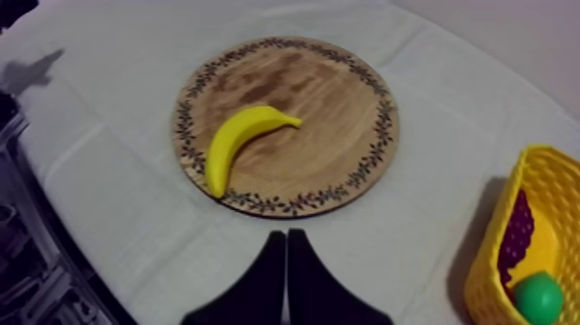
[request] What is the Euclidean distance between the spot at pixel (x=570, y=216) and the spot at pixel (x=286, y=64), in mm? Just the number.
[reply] 470
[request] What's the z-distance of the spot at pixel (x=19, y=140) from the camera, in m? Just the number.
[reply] 0.415
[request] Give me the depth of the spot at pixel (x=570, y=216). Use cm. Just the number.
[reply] 34.1
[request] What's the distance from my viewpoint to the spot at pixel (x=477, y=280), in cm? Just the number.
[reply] 28.6
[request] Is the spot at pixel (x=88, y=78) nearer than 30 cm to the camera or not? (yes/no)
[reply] no
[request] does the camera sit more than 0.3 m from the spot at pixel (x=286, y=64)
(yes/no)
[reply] yes
